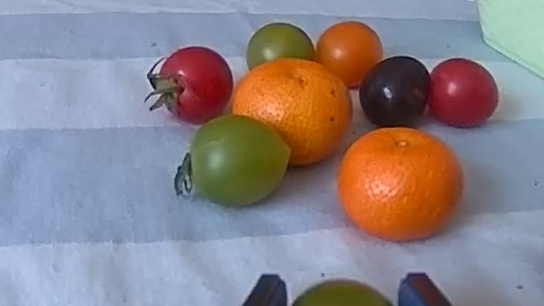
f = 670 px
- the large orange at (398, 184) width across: 0.038 meters.
